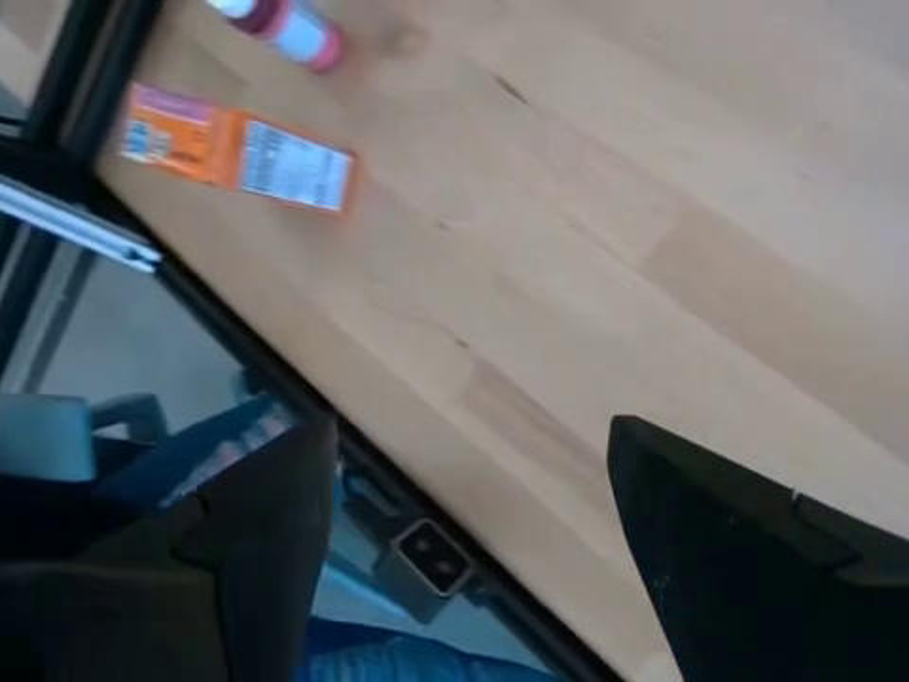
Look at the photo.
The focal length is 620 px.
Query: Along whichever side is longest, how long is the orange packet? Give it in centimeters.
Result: ~13.1 centimetres
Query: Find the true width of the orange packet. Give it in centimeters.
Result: ~3.9 centimetres
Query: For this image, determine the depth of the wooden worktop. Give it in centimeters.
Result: ~31.6 centimetres
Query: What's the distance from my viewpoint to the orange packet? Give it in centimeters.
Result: ~31.3 centimetres
